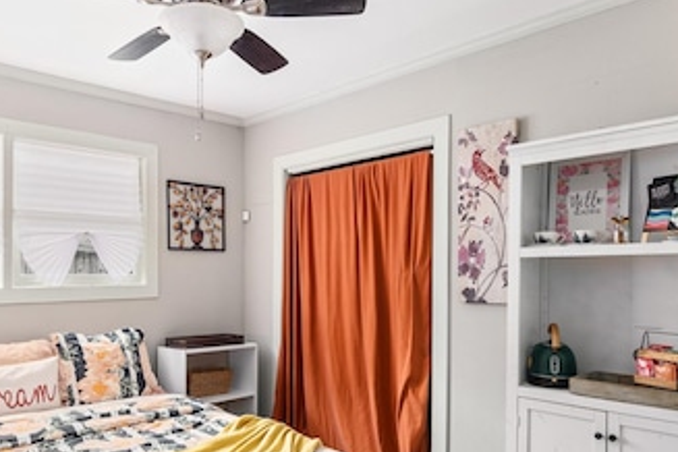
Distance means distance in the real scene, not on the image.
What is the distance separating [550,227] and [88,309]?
2.85 meters

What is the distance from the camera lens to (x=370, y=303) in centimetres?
378

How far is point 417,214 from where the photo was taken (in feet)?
11.9

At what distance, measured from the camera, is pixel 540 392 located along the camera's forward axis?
262 cm

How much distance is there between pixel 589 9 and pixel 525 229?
1.07 metres

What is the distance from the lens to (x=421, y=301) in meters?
3.57

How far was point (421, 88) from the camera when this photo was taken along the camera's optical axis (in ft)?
11.8

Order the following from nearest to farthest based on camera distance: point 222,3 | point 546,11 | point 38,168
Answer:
point 222,3 → point 546,11 → point 38,168

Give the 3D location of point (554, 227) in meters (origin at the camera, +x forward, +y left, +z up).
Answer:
(2.97, -1.04, -0.02)

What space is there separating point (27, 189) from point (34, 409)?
4.55 ft

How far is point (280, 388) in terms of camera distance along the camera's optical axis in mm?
4226

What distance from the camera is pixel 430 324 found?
352cm

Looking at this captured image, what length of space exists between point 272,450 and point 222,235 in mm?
2477

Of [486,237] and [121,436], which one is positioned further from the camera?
[486,237]

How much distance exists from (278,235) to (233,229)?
47cm

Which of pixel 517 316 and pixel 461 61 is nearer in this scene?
pixel 517 316

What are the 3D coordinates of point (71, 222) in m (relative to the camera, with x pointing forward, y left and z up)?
(3.70, 1.77, 0.02)

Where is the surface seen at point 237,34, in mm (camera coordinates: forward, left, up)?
(2169, 381, 695)

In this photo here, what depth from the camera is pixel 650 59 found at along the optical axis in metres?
2.78

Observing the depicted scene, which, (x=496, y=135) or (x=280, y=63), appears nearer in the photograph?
(x=280, y=63)

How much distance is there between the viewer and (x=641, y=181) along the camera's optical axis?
108 inches

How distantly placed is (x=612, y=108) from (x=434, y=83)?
102 centimetres

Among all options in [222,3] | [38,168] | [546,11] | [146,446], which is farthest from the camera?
[38,168]
